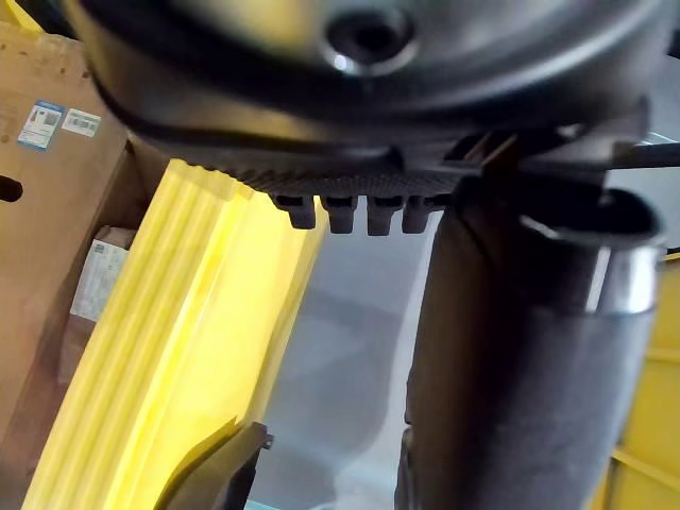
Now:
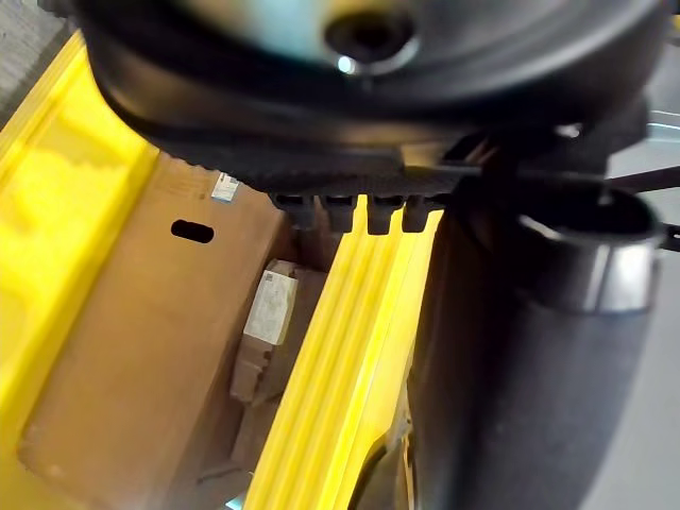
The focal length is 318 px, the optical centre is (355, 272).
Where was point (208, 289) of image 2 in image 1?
[18, 261]
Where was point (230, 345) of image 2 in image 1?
[50, 326]
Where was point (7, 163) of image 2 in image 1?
out of view
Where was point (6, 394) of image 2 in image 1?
out of view
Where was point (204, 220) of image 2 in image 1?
[9, 171]
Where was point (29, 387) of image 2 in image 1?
out of view
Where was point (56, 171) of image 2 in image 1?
out of view
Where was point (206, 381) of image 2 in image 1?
[22, 372]
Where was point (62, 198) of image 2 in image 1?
out of view
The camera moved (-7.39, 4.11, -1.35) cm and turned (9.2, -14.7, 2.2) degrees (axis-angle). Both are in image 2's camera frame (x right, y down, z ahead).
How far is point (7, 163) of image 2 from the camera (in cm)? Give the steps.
In image 1: out of view, so can't triangulate
Depth by eye: about 39.1 cm
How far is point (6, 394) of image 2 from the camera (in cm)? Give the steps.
In image 1: out of view, so can't triangulate
Depth by eye: about 44.2 cm
